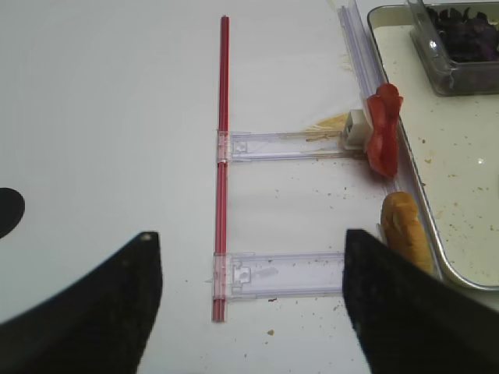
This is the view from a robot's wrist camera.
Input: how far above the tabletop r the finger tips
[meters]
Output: 0.211 meters
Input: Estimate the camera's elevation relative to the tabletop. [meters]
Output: 0.328 meters
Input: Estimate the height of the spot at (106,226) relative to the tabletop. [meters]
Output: 0.000 meters
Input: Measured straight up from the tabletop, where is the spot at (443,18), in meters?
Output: 0.020 meters
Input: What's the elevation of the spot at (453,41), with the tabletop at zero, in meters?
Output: 0.023 meters
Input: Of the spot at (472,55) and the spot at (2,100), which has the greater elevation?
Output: the spot at (472,55)
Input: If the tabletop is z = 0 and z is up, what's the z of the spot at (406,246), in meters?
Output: 0.081 meters
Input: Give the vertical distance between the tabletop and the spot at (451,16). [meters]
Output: 0.020 meters
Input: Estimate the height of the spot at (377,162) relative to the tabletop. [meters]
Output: 0.032 meters
